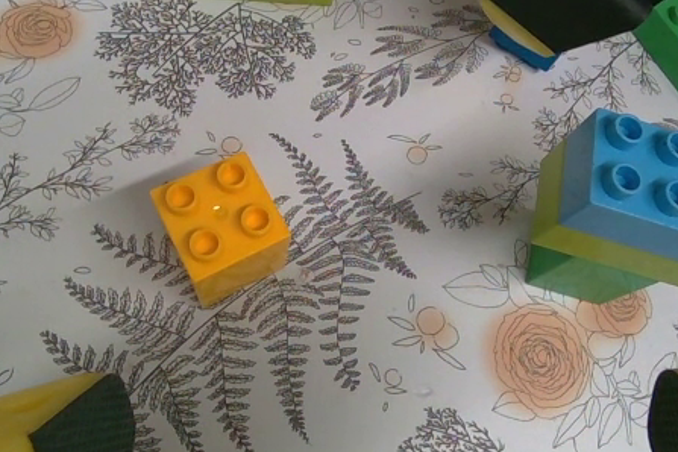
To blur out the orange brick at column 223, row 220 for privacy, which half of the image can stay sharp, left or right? right
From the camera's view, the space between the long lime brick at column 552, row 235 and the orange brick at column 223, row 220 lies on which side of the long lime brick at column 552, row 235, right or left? left
